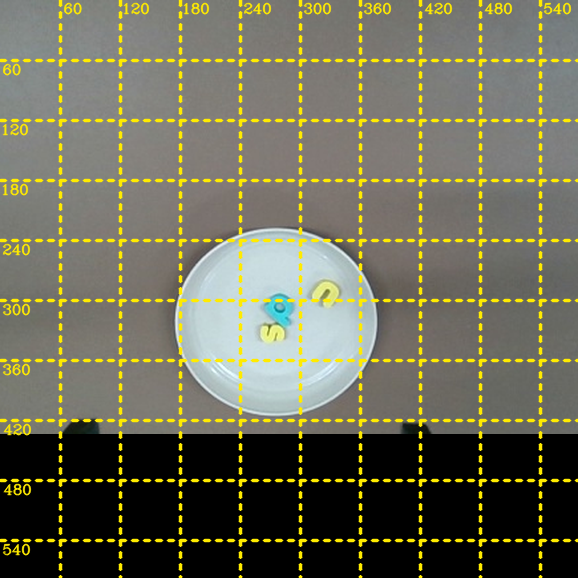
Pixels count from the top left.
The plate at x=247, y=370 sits 531 mm from the camera.
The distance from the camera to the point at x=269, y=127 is 489 mm.
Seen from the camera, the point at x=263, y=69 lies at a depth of 479 mm.
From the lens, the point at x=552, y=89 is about 488 mm away.
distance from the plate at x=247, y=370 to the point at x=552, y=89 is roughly 406 mm
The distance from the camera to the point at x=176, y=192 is 498 mm.
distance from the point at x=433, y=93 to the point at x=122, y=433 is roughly 476 mm
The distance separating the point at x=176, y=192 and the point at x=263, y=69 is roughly 141 mm.
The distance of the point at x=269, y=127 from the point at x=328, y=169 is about 70 mm.
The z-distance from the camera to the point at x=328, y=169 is 498 mm.
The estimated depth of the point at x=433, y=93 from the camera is 487 mm.
